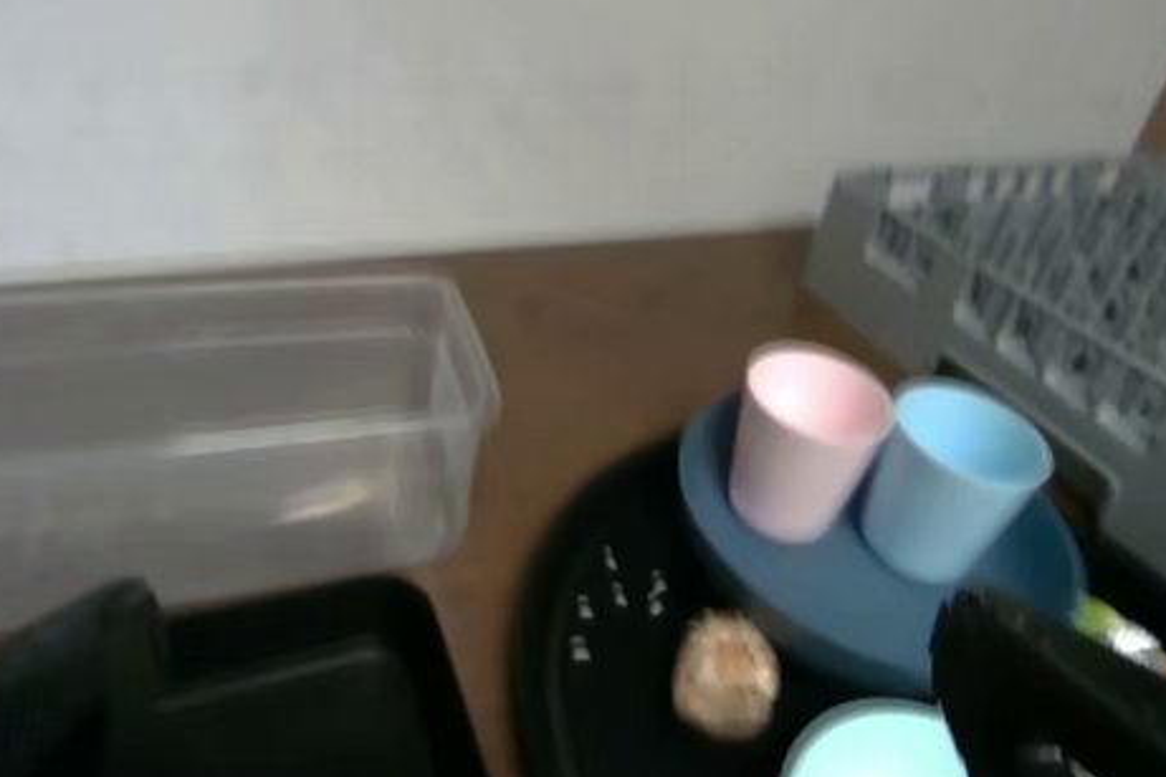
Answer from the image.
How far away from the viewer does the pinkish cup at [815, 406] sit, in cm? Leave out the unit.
44.8
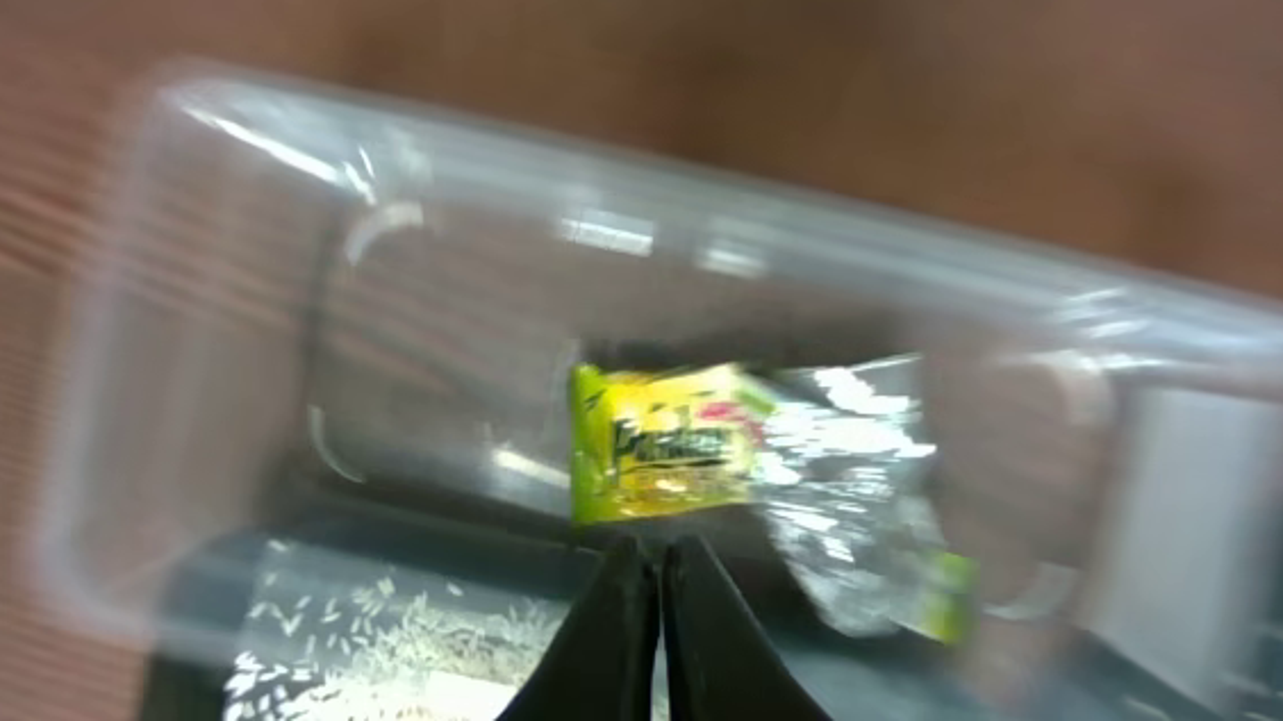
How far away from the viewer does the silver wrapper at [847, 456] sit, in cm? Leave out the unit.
25.5
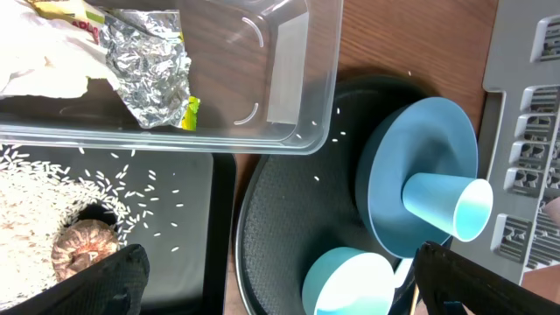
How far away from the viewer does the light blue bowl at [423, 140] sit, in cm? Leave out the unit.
39.5
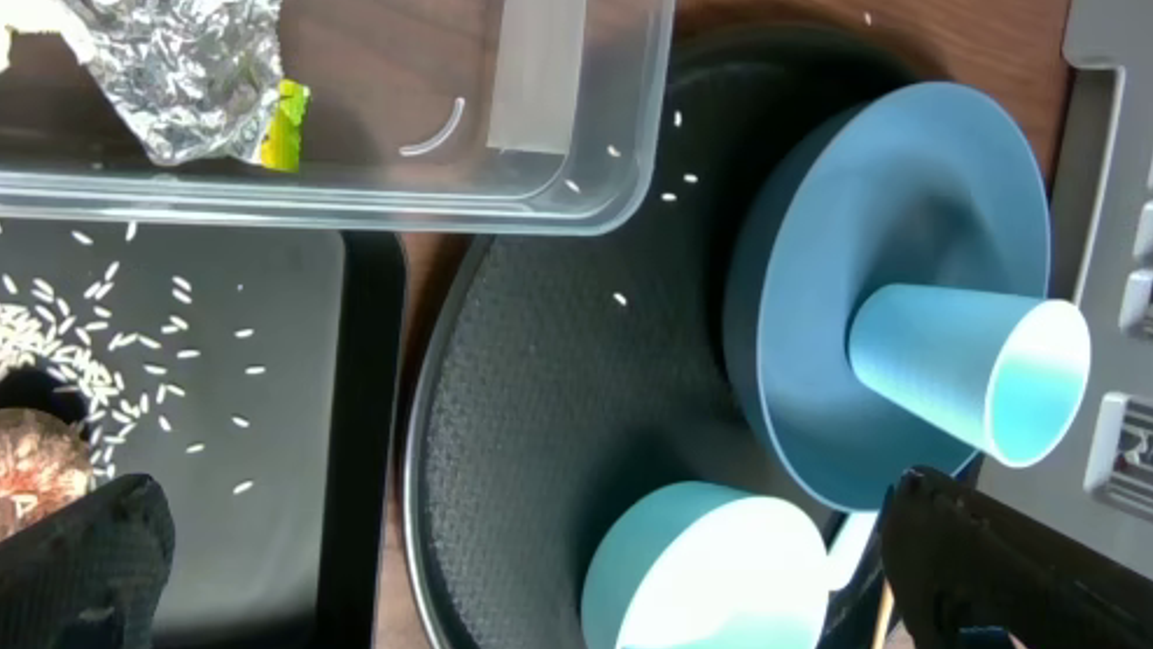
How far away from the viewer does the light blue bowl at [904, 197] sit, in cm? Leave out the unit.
39.5
